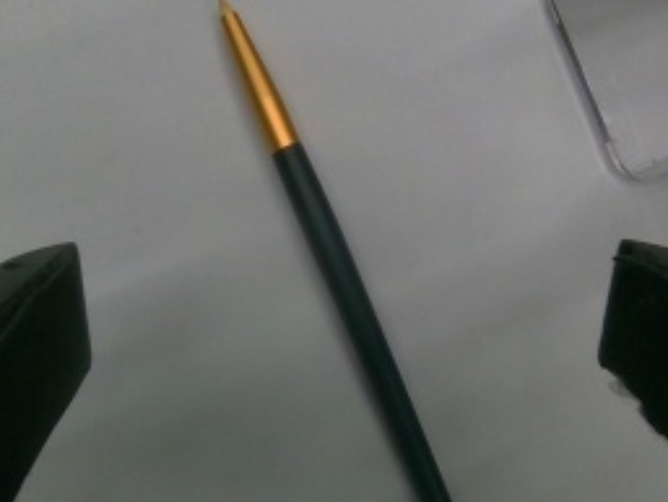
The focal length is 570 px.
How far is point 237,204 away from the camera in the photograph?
12.9 cm

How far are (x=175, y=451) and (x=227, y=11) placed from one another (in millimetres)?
100

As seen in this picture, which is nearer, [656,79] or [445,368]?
[445,368]

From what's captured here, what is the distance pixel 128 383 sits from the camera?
0.12 metres

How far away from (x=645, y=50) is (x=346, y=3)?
0.08m

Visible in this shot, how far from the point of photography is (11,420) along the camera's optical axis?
63mm

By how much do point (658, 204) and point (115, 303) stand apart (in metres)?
0.14

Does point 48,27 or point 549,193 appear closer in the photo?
point 48,27

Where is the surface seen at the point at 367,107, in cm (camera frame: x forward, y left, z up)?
(13.9, -0.8, 3.5)

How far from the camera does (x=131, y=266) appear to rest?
0.12 m

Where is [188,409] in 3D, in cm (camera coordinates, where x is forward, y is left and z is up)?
(12.1, 3.2, -3.4)

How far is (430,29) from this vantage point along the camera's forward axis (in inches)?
5.70

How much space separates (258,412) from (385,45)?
3.69 inches

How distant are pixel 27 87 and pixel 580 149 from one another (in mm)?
137

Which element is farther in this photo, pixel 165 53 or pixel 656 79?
pixel 656 79

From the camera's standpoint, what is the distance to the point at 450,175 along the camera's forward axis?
14.1 centimetres

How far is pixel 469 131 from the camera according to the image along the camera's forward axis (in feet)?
0.47

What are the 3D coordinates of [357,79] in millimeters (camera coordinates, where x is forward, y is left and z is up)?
(139, -6, 43)

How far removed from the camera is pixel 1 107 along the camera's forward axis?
121 mm

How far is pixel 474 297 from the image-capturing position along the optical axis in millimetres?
138
